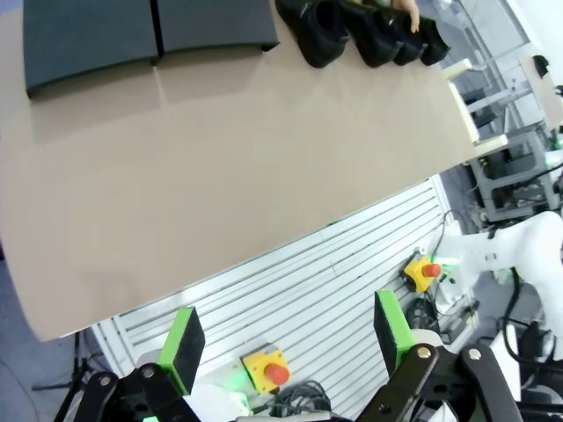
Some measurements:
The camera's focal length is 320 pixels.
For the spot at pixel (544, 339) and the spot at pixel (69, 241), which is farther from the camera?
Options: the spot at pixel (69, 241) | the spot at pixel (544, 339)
the spot at pixel (544, 339)
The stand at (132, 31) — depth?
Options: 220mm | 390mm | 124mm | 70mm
390mm
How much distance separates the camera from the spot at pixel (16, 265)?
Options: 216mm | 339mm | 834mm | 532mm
339mm
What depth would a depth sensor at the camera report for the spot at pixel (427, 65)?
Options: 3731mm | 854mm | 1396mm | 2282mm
854mm
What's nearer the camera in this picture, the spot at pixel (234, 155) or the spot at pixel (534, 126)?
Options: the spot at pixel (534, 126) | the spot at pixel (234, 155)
the spot at pixel (234, 155)
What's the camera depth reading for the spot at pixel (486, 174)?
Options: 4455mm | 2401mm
2401mm
